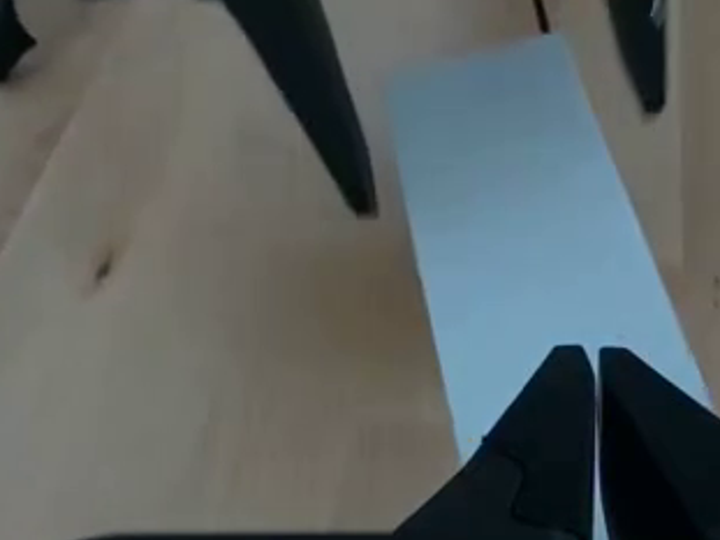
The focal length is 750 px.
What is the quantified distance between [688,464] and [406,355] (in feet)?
0.486

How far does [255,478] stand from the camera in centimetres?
20.8

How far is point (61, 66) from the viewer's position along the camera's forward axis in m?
0.311

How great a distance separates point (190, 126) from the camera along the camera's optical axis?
10.97 inches

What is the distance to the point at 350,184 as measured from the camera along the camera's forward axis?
0.569ft

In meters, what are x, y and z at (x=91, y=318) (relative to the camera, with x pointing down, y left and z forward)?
(0.014, 0.078, 0.247)

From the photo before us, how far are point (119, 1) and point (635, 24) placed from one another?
0.231m

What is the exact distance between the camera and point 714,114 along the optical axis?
0.227 meters

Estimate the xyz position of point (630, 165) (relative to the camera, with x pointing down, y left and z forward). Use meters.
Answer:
(-0.032, -0.084, 0.226)

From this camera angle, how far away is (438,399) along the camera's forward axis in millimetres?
205

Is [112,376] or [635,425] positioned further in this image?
[112,376]

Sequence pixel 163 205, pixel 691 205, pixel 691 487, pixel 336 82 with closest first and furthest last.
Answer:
1. pixel 691 487
2. pixel 336 82
3. pixel 691 205
4. pixel 163 205

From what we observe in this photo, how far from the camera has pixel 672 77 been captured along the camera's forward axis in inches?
9.36

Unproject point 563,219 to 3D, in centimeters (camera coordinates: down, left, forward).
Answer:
(-1.4, -5.7, 20.6)

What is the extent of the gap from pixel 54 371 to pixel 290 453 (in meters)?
0.078

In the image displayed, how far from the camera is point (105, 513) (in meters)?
0.214

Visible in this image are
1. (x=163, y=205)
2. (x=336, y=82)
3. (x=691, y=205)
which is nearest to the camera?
(x=336, y=82)

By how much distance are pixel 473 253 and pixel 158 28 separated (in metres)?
0.171

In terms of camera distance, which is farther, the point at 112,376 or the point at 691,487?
the point at 112,376

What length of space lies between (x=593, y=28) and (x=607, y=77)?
0.079 feet

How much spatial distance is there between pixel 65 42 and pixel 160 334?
143 millimetres

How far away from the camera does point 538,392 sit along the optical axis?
0.087 metres

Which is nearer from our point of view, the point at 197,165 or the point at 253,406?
the point at 253,406
